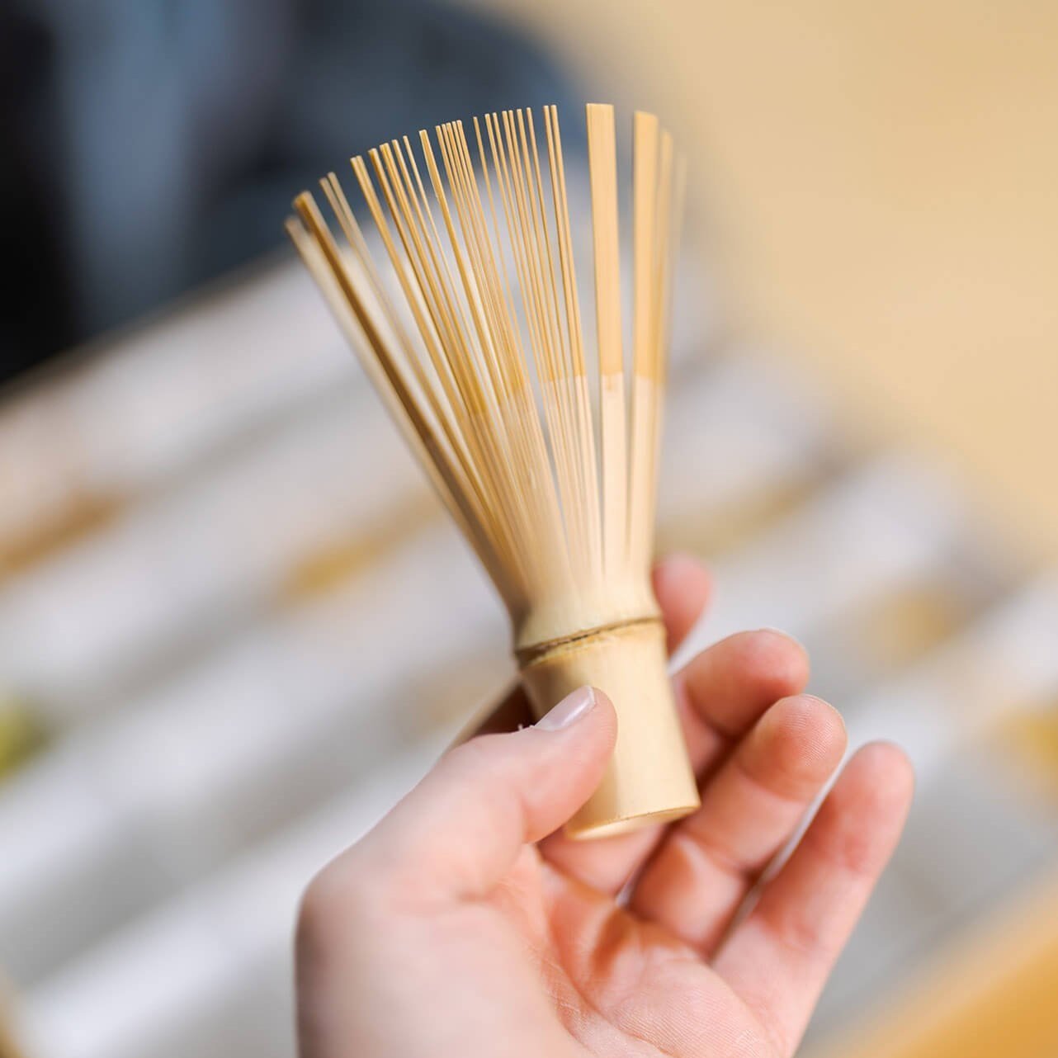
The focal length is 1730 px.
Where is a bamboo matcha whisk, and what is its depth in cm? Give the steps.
Pixel: (530, 400)
Edges: (451, 125), (646, 818)
Apparent size = √((646 - 451)² + (818 - 125)²) = 720 px
True size ≈ 10.8 cm
Depth = focal length · true size / apparent size = 1730 · 10.8 / 720 = 25.9 cm
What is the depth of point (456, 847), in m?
0.243
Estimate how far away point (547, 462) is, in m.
0.257
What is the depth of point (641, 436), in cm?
26.7
